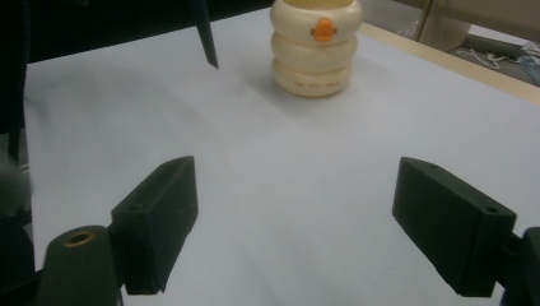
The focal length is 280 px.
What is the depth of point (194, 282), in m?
0.187
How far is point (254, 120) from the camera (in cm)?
31.2
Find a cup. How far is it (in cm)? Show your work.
Pixel: (315, 51)
Endpoints: (271, 48), (355, 48)
Size in pixels = 355 - 271 = 84 px
True size: about 9.6 cm
Distance = focal length * true size / size in pixels = 280 * 9.6 / 84 = 32.0 cm
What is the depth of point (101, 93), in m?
0.354
